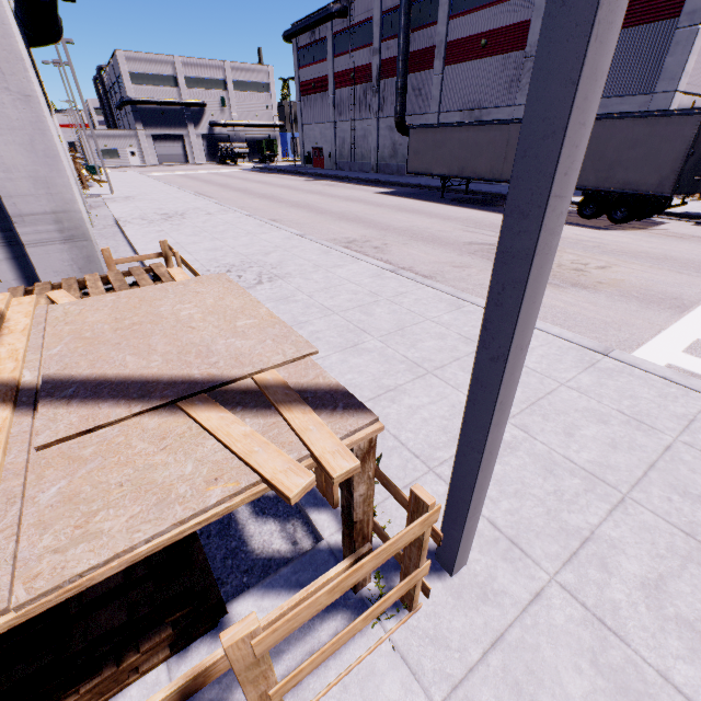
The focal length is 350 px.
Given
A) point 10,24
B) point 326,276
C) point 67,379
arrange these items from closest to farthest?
point 67,379 < point 10,24 < point 326,276

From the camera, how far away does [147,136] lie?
57.8 m

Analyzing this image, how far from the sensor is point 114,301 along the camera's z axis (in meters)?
3.07

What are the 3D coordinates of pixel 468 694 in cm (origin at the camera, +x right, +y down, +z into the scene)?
(70, 206, 210)

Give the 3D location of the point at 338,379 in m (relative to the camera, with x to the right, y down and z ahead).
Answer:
(-0.16, 0.41, 4.90)

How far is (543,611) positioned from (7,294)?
5068 millimetres

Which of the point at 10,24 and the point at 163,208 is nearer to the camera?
the point at 10,24

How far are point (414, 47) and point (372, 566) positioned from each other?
38.4 metres

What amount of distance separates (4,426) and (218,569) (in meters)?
1.91

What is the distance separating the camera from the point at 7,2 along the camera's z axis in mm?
4527

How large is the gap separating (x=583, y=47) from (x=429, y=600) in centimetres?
310

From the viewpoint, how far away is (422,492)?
75.1 inches

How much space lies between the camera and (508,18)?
2294 centimetres

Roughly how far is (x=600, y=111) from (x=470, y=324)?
76.2 ft

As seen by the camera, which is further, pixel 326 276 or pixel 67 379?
pixel 326 276

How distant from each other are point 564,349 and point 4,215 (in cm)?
898

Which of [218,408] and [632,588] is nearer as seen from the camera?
[218,408]

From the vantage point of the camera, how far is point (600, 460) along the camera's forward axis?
11.9ft

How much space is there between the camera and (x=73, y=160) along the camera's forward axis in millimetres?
26609

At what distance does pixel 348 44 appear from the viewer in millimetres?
35344

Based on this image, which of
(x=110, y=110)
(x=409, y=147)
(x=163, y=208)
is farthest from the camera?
(x=110, y=110)

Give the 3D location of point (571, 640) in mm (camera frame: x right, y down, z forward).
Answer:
(1461, 1918, 2320)

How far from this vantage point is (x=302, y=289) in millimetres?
7910
